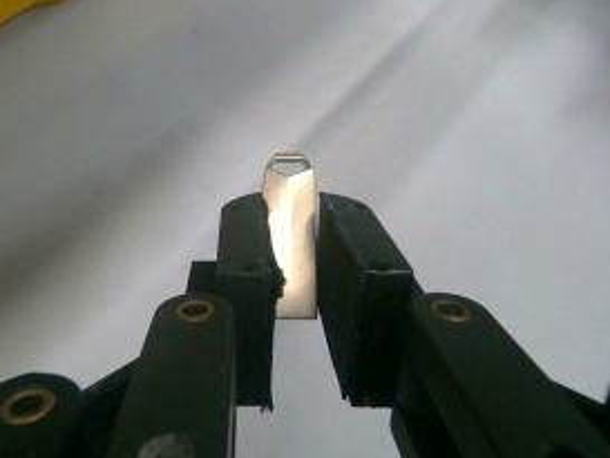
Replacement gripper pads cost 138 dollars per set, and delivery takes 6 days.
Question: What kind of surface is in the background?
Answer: A plain, pale grey-white surface

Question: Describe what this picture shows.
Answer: A black two-fingered gripper holds a small, flat, shiny metal piece with a slot at one end, above a pale surface.

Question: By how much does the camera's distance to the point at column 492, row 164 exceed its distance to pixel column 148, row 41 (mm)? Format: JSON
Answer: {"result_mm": 48}

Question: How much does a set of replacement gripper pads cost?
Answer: A set costs 138 dollars.

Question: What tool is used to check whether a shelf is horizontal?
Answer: A spirit level

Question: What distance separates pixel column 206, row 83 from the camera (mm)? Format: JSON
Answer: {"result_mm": 193}

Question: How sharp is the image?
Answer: Somewhat soft and grainy

